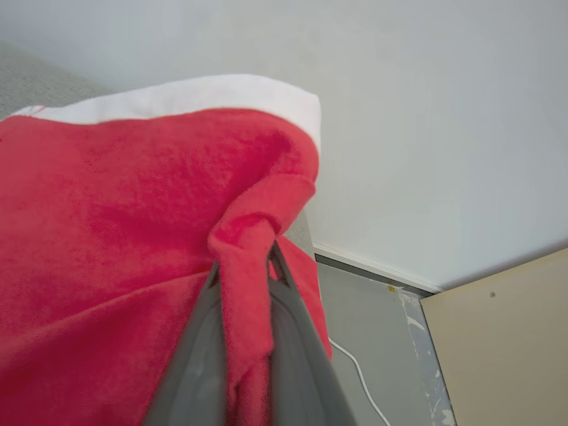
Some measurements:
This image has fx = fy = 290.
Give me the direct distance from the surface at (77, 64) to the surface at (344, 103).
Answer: It comes to 0.345 m.
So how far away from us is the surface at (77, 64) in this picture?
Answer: The surface at (77, 64) sits about 0.347 m away.
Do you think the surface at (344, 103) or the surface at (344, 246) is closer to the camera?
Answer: The surface at (344, 103) is closest.
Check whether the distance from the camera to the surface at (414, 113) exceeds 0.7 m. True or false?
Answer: False
